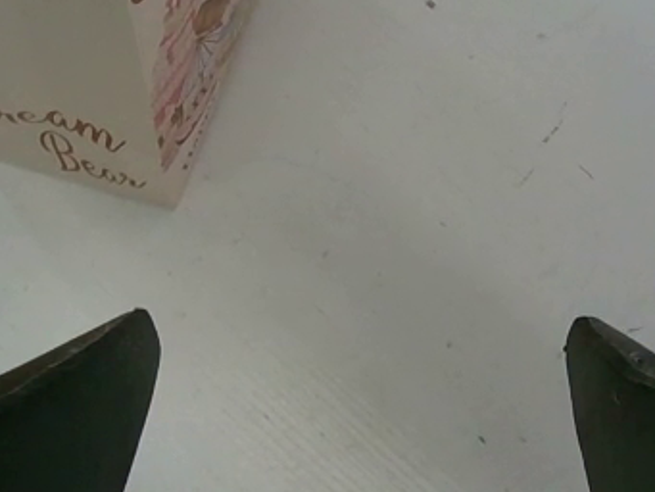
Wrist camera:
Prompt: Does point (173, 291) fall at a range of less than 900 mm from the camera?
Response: Yes

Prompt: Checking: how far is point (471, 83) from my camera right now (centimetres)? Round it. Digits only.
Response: 46

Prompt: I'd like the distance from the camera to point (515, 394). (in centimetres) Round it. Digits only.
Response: 39

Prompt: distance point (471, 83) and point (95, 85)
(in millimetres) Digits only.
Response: 238

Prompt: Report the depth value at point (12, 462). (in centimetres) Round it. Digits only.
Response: 10

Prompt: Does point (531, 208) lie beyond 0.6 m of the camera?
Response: No

